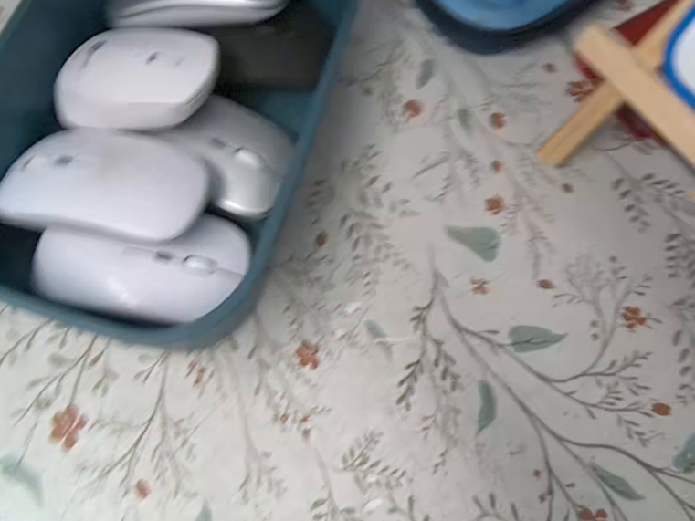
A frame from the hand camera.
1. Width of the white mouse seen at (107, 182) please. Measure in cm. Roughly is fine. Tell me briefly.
Probably around 5cm.
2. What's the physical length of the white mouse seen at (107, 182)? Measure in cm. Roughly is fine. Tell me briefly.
It measures roughly 10cm.
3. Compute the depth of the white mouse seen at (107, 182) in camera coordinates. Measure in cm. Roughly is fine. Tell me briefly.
The depth is 30cm.
